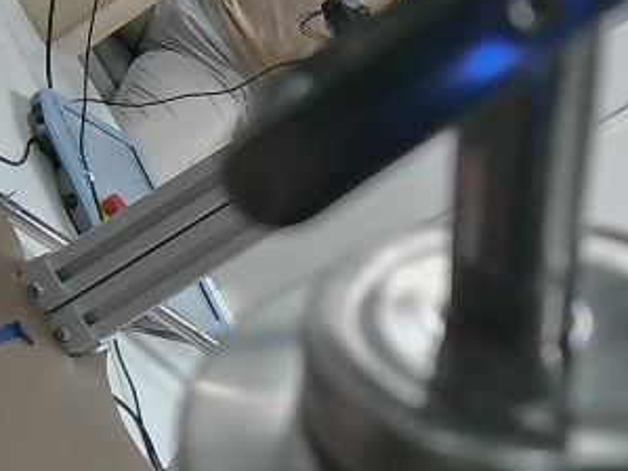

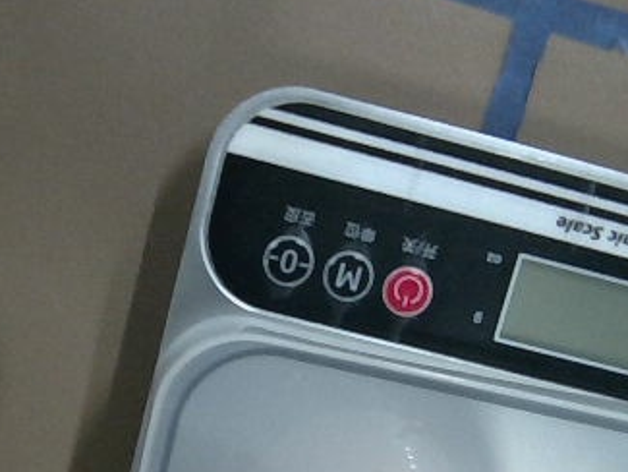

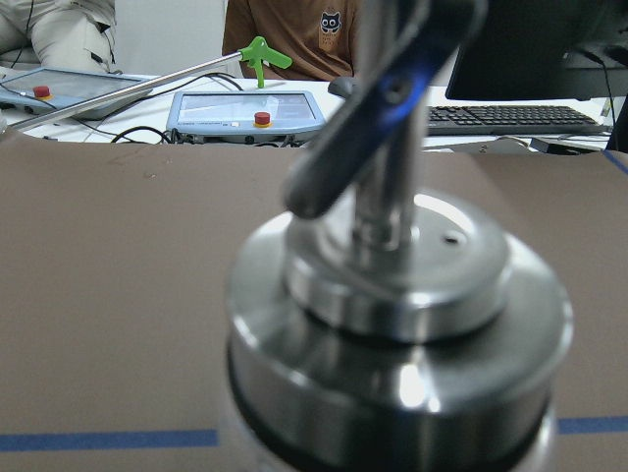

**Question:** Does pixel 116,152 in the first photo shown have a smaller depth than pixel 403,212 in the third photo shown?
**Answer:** no

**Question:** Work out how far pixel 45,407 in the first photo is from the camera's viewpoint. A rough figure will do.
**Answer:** 23 in

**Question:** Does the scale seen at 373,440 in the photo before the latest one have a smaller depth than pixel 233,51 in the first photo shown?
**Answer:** yes

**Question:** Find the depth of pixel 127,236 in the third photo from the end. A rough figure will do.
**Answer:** 24 in

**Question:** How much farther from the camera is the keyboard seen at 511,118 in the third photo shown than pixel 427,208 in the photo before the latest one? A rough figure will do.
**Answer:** 30 in

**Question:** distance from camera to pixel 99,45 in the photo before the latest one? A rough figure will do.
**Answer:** 9 in

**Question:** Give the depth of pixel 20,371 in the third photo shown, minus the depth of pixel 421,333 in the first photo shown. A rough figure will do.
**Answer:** 6 in

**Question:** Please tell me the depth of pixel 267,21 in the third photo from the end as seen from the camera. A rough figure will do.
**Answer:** 65 in

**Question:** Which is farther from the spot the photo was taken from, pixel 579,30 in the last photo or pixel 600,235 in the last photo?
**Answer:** pixel 579,30 in the last photo

